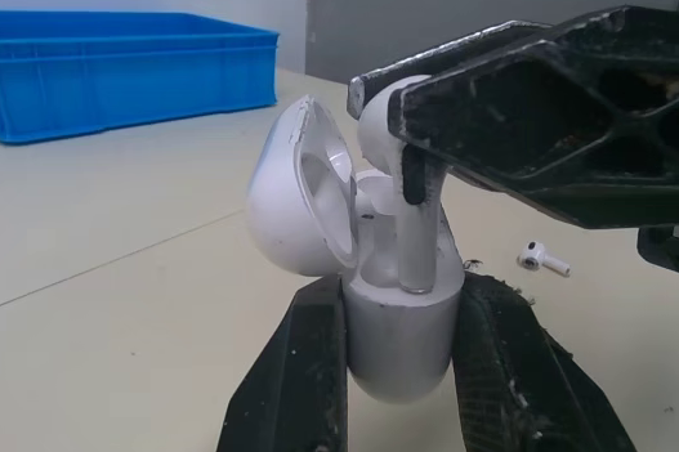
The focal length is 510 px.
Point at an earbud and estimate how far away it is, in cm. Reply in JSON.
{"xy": [532, 258], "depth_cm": 30.1}
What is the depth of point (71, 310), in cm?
23.5
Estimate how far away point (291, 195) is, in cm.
7.2
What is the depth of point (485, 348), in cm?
6.9
